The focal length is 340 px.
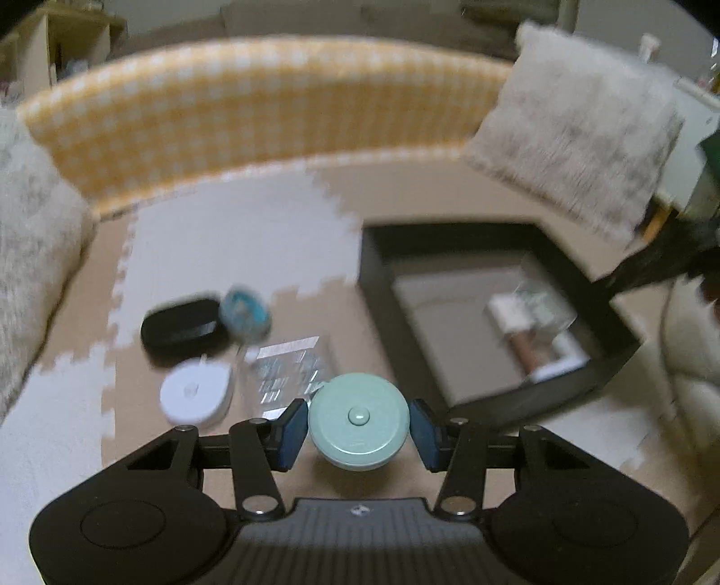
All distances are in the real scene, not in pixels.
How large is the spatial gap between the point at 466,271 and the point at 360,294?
11.9cm

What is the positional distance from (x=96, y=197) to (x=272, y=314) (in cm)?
40.4

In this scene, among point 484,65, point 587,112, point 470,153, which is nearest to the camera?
point 587,112

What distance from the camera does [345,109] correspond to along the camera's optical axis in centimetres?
44.1

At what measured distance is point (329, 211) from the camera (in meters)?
0.412

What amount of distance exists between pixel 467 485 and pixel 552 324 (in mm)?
259

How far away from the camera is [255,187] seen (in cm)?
45.4

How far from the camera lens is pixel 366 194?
0.453m

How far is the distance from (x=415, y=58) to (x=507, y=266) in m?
0.372

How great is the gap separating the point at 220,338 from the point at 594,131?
61.4 cm

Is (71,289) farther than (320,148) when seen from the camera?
No

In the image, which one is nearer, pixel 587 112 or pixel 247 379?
pixel 247 379

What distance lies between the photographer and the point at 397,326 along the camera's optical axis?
0.724 ft

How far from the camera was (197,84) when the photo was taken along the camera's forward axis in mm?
317

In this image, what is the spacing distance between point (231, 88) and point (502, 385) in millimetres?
476

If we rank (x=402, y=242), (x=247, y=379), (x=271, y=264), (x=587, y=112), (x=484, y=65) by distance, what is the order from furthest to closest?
(x=484, y=65) > (x=587, y=112) > (x=271, y=264) > (x=402, y=242) > (x=247, y=379)

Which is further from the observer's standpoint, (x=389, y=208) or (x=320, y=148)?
(x=320, y=148)

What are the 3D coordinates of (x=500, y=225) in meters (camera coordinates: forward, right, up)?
(0.305, 0.142, 0.102)

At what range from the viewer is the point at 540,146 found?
0.455 m

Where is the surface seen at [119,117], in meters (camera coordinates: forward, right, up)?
(0.297, -0.321, 0.283)

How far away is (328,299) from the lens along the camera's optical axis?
1.001ft

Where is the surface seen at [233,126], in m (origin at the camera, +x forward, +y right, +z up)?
(0.400, -0.182, 0.292)

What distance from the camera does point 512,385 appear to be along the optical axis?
25.0cm
